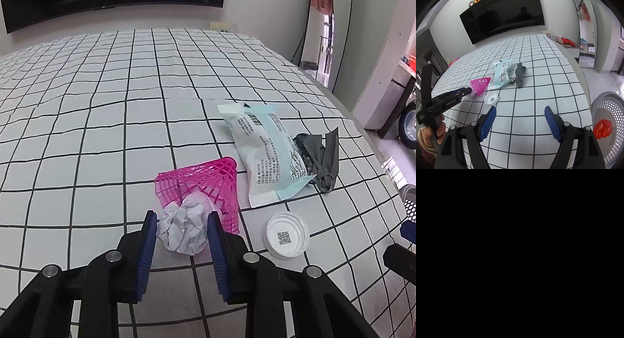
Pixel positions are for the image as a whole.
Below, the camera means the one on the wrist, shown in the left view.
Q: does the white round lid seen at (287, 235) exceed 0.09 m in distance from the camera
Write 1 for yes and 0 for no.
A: 1
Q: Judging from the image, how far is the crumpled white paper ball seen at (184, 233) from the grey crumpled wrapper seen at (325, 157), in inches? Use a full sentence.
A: The vector from the crumpled white paper ball seen at (184, 233) to the grey crumpled wrapper seen at (325, 157) has a length of 6.5 in.
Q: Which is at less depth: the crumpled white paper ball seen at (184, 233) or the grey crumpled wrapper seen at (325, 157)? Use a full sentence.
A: Of the grey crumpled wrapper seen at (325, 157) and the crumpled white paper ball seen at (184, 233), the one nearer the lens is the crumpled white paper ball.
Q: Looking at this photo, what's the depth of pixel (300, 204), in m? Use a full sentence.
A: Seen from the camera, pixel (300, 204) lies at a depth of 0.187 m.
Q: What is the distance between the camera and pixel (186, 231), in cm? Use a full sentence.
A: Seen from the camera, pixel (186, 231) lies at a depth of 11.9 cm.
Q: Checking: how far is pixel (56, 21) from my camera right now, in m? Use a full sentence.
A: Pixel (56, 21) sits 0.801 m from the camera.
